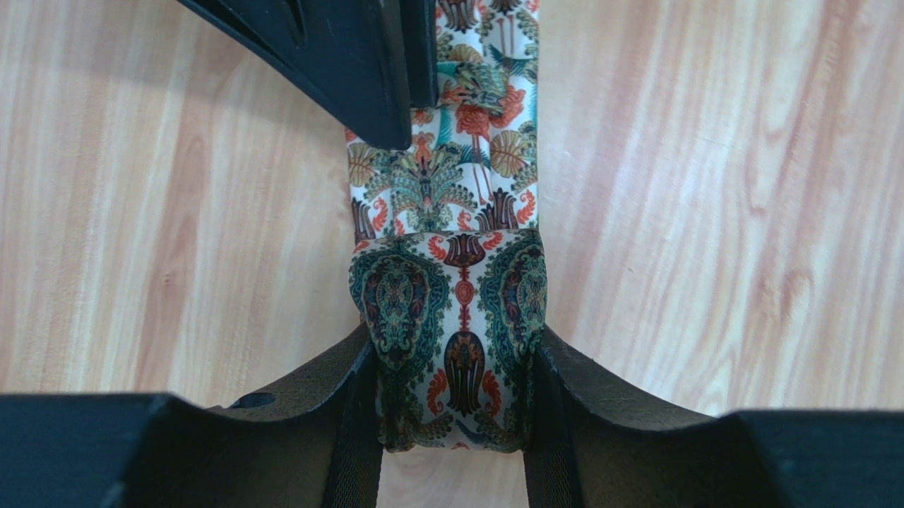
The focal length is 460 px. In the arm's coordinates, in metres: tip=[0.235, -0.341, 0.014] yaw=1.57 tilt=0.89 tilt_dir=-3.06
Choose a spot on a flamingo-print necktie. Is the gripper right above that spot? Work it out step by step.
Flamingo-print necktie: at (447, 274)
Spot straight below the gripper: (456, 317)
Error right in the image ≈ 0.001 m
Error up in the image ≈ 0.015 m
Image right, in the arm's axes = (cos(yaw), sin(yaw)) = (cos(1.57), sin(1.57)) = (0.001, 1.000)
Image up, in the arm's axes = (-sin(yaw), cos(yaw)) = (-1.000, 0.001)
Move = error right · image right + error up · image up = 0.001 · (0.001, 1.000) + 0.015 · (-1.000, 0.001) = (-0.015, 0.001) m
Target = tip + move = (0.235, -0.341) + (-0.015, 0.001) = (0.220, -0.340) m
Distance to move = √((-0.015)² + 0.001²) = 0.015 m
Lined up (within 0.02 m)? 0.015 < 0.02, so yes
